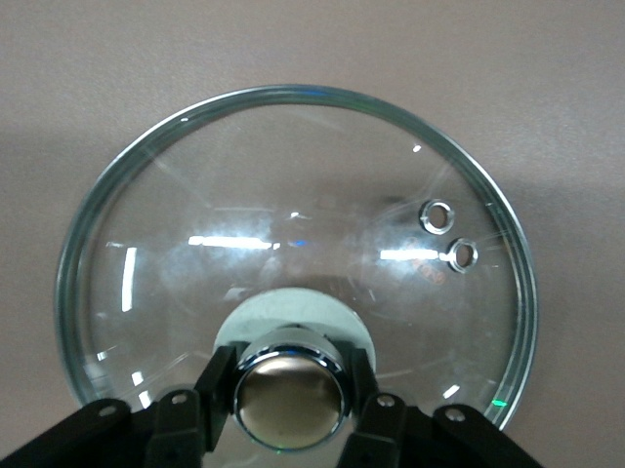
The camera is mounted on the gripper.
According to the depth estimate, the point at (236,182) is 18.5 cm from the camera.
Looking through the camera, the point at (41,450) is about 9.0 cm away.
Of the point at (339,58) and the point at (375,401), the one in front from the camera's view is the point at (375,401).
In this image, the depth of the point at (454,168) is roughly 18.4 cm.
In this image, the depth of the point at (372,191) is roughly 18.6 cm.
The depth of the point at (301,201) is 18.6 cm.
